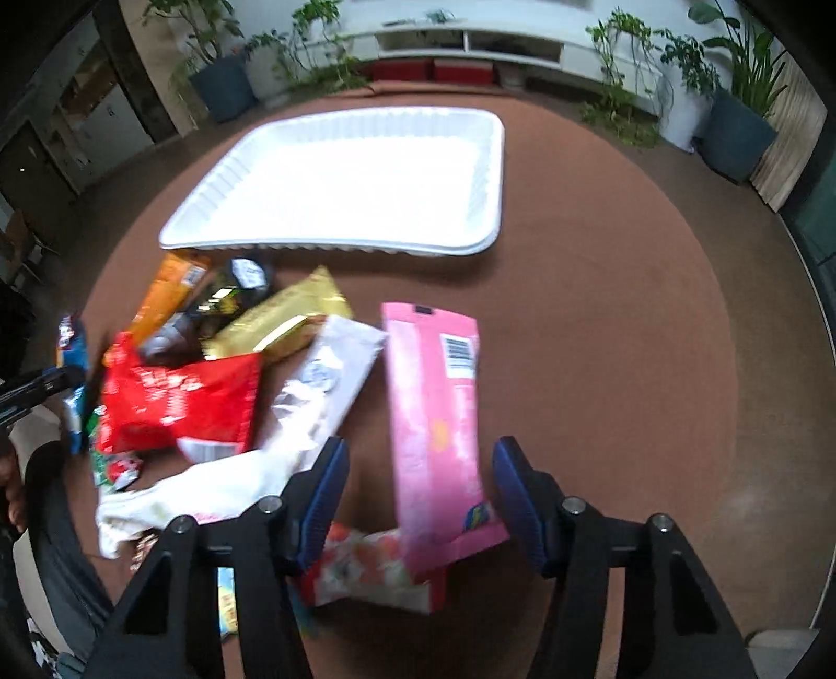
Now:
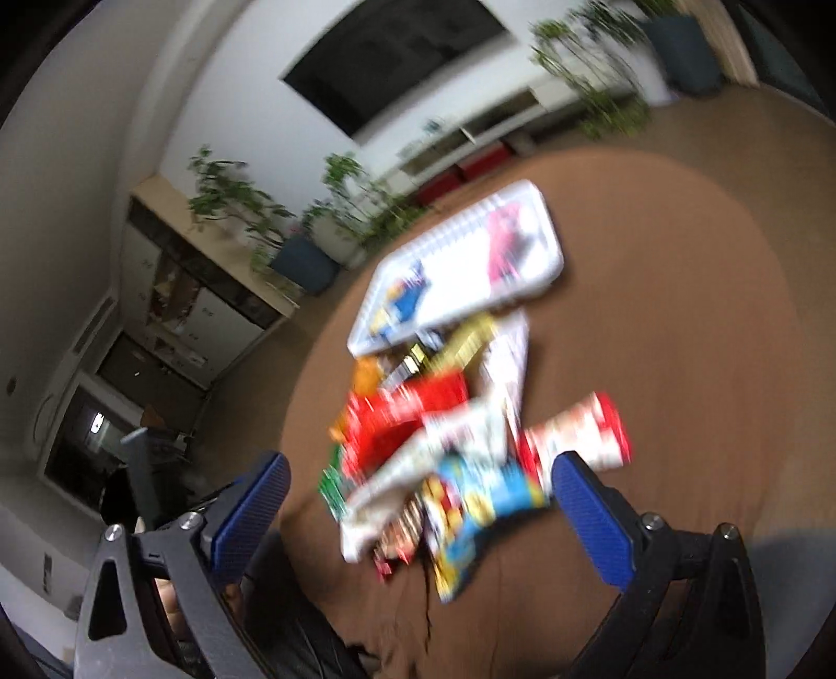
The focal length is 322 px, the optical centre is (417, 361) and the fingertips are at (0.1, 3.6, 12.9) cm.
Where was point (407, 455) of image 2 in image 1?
[147, 497]
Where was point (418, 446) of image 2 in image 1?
[157, 496]
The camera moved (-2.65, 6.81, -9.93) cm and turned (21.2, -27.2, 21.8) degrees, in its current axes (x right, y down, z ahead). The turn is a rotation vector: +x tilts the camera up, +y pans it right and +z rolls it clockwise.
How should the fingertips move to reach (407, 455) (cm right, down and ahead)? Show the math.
In image 1: (147, 497)
Lens distortion: too large to triangulate
Estimated depth: about 19.9 cm
Right of the camera: about -0.6 cm
Down from the camera: about 6.0 cm
From the fingertips = (right, down, depth) - fingertips = (-0.6, 6.0, 19.9) - (0.1, 3.6, 12.9) = (-0.7, 2.4, 7.0) cm
Between the fingers? no
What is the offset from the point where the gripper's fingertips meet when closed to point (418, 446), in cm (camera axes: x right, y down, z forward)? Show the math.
In image 1: (157, 496)
Lens distortion: too large to triangulate
Estimated depth: about 19.7 cm
Right of the camera = (x - centre x) * depth / focal length = (418 - 417) * 19.7 / 322 = 0.1 cm
Down from the camera = (y - centre y) * depth / focal length = (446 - 361) * 19.7 / 322 = 5.2 cm
From the fingertips = (right, down, depth) - fingertips = (0.1, 5.2, 19.7) - (0.1, 3.6, 12.9) = (0.0, 1.6, 6.8) cm
Between the fingers? no
